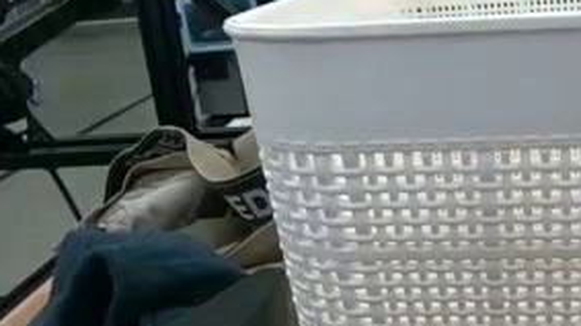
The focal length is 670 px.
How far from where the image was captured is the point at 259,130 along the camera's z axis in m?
0.149

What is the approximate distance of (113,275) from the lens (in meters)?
0.305

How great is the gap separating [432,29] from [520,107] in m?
0.024

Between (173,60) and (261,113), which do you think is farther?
(173,60)

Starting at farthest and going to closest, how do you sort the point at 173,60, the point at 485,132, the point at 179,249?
the point at 173,60 > the point at 179,249 > the point at 485,132

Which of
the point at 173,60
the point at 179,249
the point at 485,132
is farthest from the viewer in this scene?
the point at 173,60

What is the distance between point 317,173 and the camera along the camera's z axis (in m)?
0.146

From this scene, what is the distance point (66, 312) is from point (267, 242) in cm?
13.1

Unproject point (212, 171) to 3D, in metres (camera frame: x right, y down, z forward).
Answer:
(-0.049, 0.006, 0.444)

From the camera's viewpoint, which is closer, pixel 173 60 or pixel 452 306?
pixel 452 306

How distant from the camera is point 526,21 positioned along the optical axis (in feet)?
0.397

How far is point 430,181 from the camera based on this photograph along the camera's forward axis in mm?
140

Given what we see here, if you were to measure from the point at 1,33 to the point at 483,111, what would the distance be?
0.777 meters

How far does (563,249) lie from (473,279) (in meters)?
0.021

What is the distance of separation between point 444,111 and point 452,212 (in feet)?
0.076

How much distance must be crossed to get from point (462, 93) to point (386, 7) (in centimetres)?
24.8

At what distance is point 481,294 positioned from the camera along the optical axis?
0.483ft

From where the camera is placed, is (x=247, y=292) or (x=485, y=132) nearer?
(x=247, y=292)

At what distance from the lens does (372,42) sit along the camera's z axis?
13.1 centimetres

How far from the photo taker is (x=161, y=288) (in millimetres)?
309

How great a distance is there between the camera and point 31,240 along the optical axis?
264.3cm

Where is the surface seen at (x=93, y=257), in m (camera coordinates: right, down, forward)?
(-0.086, 0.042, 0.310)

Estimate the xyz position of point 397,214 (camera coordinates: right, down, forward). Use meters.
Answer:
(0.024, 0.011, 0.145)
